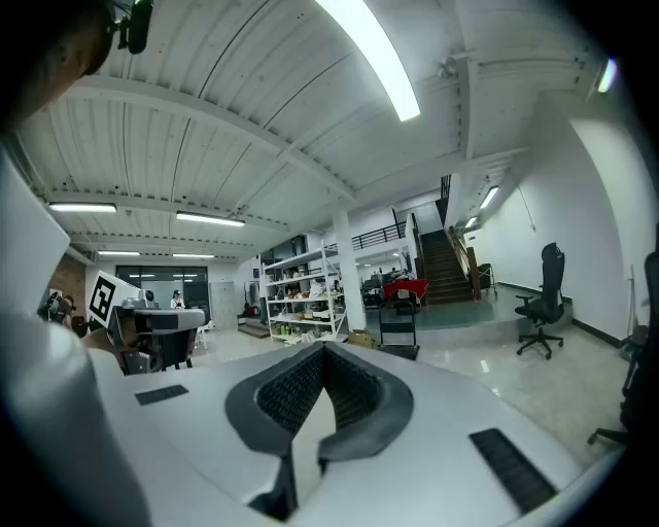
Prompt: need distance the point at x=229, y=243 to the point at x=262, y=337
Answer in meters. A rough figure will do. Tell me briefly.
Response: Roughly 3.0 m in a straight line.

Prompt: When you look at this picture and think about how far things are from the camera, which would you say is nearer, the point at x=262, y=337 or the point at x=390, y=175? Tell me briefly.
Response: That would be the point at x=390, y=175.

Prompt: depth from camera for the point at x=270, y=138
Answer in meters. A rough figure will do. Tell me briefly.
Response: About 1.3 m.

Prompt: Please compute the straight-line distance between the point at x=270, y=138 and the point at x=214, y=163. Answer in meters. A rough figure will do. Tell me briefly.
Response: About 0.8 m apart.

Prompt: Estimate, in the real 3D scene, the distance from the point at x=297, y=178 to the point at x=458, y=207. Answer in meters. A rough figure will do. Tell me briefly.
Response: Approximately 4.2 m.

